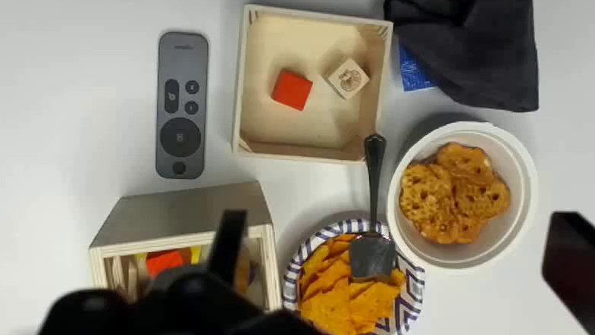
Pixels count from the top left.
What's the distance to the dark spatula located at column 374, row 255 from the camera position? ~56.4cm.
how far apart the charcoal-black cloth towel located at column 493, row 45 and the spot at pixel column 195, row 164 ~30.5cm.
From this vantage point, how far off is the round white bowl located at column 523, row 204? ~56.6cm.
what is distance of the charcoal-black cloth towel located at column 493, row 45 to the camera ~51.6cm.
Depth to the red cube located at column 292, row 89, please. ~52.3cm.
